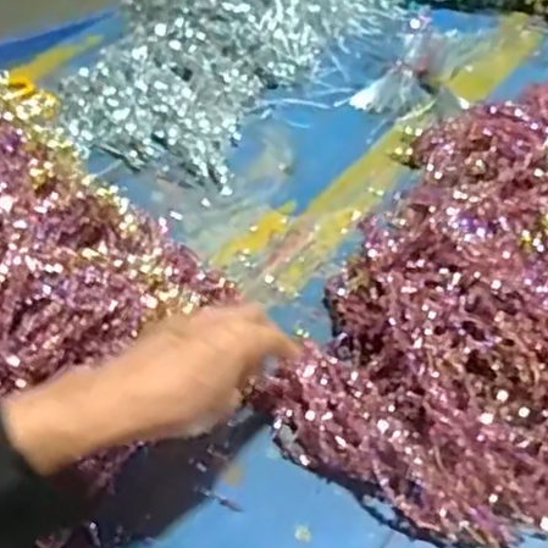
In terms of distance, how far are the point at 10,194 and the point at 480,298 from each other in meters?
0.30

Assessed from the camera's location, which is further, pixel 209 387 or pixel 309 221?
pixel 309 221

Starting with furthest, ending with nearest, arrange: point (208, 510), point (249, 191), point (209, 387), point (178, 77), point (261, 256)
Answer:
1. point (178, 77)
2. point (249, 191)
3. point (261, 256)
4. point (208, 510)
5. point (209, 387)

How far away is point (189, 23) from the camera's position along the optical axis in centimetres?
83.1

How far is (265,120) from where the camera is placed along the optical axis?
0.80 meters

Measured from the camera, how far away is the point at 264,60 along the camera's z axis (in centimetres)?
84.1

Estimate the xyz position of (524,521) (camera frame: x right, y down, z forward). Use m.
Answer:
(0.147, 0.146, 0.445)

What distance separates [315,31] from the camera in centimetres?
88.6

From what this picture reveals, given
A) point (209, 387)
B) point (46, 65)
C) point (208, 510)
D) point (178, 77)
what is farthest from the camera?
point (46, 65)

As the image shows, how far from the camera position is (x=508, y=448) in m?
0.47

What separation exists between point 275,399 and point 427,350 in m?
0.10

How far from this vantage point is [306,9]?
2.909ft

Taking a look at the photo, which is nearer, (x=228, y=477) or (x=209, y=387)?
(x=209, y=387)

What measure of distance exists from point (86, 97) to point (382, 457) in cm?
54.2

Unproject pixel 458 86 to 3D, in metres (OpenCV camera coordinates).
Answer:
(0.196, -0.200, 0.837)

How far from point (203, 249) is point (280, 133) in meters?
0.20

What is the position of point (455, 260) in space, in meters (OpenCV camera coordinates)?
(0.122, -0.008, 0.518)

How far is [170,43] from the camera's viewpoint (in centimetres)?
83.0

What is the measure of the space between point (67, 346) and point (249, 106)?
443 millimetres

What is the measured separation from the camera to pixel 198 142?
2.450 ft

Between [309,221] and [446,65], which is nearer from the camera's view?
[309,221]

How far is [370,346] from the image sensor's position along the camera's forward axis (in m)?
0.53

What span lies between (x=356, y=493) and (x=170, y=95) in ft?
1.56
